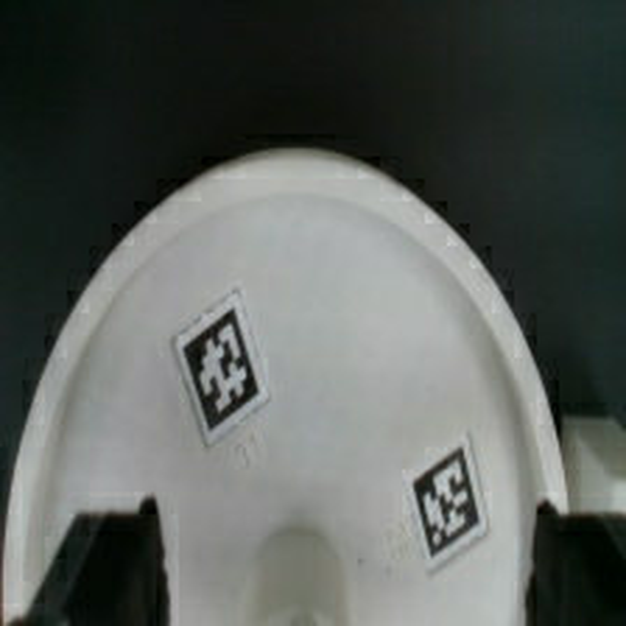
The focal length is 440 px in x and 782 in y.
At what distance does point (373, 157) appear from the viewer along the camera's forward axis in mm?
154

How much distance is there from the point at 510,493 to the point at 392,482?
4.4 centimetres

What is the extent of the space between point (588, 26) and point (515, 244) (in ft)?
0.155

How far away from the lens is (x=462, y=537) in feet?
0.554

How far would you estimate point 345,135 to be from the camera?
15.2 cm

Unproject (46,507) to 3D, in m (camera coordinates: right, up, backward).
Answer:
(-0.094, -0.039, -0.154)

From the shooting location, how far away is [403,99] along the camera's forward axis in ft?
0.496

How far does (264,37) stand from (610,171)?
0.126 m

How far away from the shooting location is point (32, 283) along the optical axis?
0.499 feet

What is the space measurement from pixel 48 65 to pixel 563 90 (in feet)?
0.566

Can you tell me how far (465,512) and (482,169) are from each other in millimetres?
72

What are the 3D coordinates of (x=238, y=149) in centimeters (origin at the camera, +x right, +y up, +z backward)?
(-2.7, 3.0, -15.0)

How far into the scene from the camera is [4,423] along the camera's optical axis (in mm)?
158

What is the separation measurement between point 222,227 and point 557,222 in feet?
0.392

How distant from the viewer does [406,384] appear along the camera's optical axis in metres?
0.159

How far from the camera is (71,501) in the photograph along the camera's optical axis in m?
0.158

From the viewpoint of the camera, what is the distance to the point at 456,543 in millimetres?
169

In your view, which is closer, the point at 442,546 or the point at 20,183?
the point at 20,183

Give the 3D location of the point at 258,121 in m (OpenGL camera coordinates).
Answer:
(-0.020, 0.036, -0.149)
